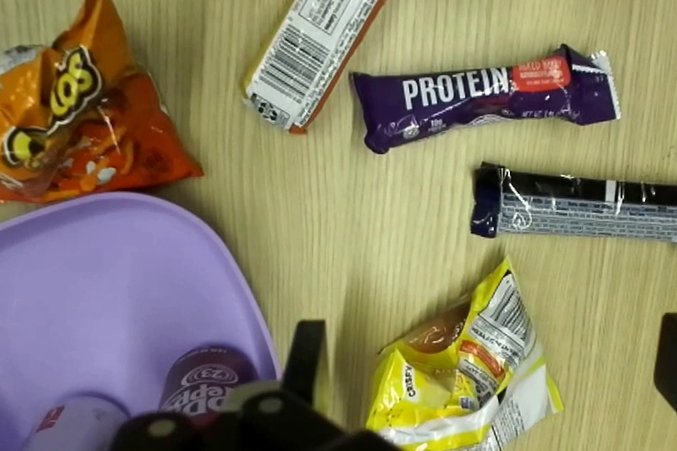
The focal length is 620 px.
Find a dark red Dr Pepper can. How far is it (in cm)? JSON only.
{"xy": [208, 380], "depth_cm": 34.2}
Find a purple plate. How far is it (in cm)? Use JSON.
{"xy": [87, 288], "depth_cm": 36.1}
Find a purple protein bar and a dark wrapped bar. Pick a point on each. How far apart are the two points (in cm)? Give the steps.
Purple protein bar: at (481, 98), depth ≈ 34.1 cm
Dark wrapped bar: at (600, 207), depth ≈ 37.6 cm
Difference in the image plane ≈ 9.6 cm
Depth difference = 37.6 − 34.1 = 3.5 cm
Straight-line distance = √(difference in the image plane² + depth difference²) = √(9.6² + 3.5²) = 10.2 cm
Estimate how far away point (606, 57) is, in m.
0.360
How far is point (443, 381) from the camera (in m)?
0.367
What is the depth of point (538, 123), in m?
0.371
